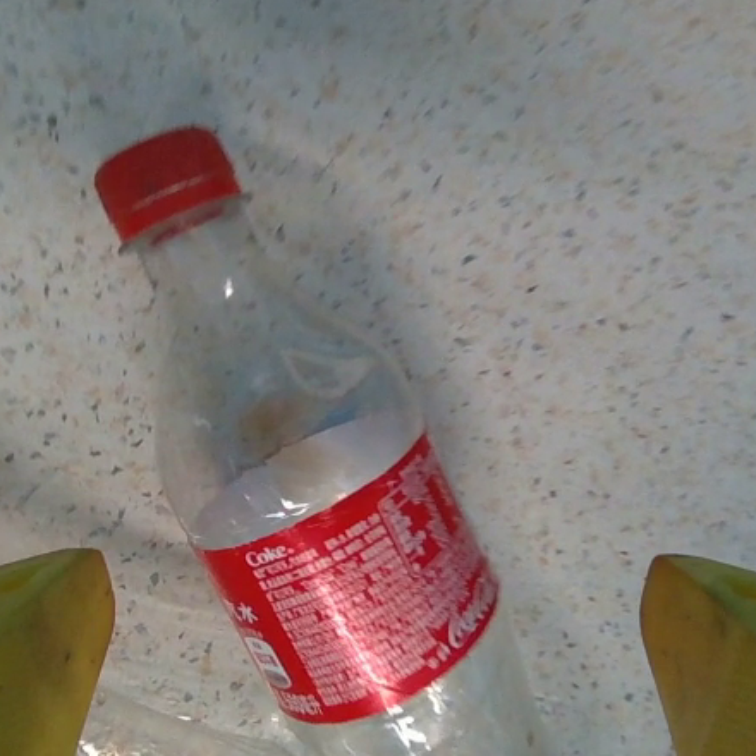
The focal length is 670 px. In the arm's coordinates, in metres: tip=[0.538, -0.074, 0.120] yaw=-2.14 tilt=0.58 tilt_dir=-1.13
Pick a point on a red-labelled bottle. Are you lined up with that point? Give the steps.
Red-labelled bottle: at (315, 502)
Where the gripper would land: (307, 517)
Offset right in the image ≈ 0.002 m
Offset up in the image ≈ 0.002 m
Image right, in the arm's axes = (cos(yaw), sin(yaw)) = (cos(-2.14), sin(-2.14)) = (-0.539, -0.842)
Image up, in the arm's axes = (-sin(yaw), cos(yaw)) = (0.842, -0.539)
Move = offset right × image right + offset up × image up = 0.002 × (-0.539, -0.842) + 0.002 × (0.842, -0.539) = (0.001, -0.003) m
Target = tip + move = (0.538, -0.074) + (0.001, -0.003) = (0.539, -0.077) m
Length of the move = √(0.001² + (-0.003)²) = 0.003 m
Lined up (within 0.02 m)? 0.003 < 0.02, so yes
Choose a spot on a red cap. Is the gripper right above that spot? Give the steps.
Red cap: at (172, 172)
Where the gripper would land: (307, 517)
Offset right in the image ≈ -0.025 m
Offset up in the image ≈ 0.071 m
Image right, in the arm's axes = (cos(yaw), sin(yaw)) = (cos(-2.14), sin(-2.14)) = (-0.539, -0.842)
Image up, in the arm's axes = (-sin(yaw), cos(yaw)) = (0.842, -0.539)
Move = offset right × image right + offset up × image up = -0.025 × (-0.539, -0.842) + 0.071 × (0.842, -0.539) = (0.073, -0.017) m
Target = tip + move = (0.538, -0.074) + (0.073, -0.017) = (0.611, -0.091) m
Length of the move = √(0.073² + (-0.017)²) = 0.075 m
Lined up (within 0.02 m)? 0.075 ≥ 0.02, so no
